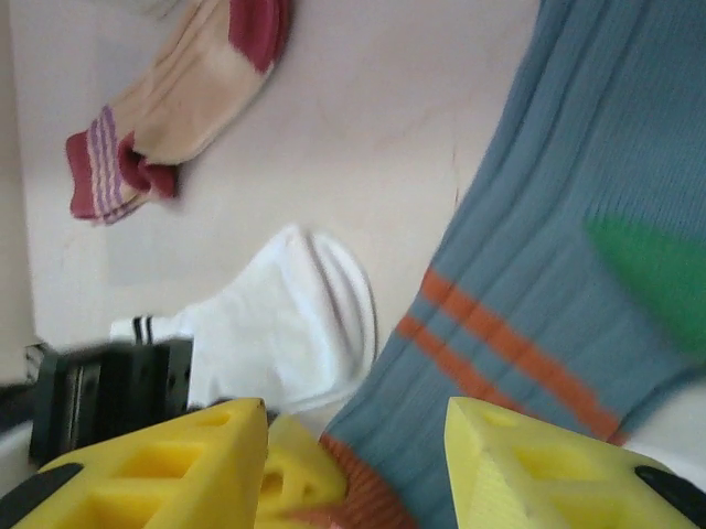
I'd like to know the distance between the white sock located at (287, 320) and the tan sock located at (188, 110). Reply in plain English.
Estimated: 5.8 inches.
I'd like to know the distance between the grey sock located at (552, 220) and the point at (477, 255). Reply in plain English.
Estimated: 1.1 inches.
I'd like to know the distance between the point at (247, 278) and the point at (120, 336). Reply in plain English.
Estimated: 7.8 inches.
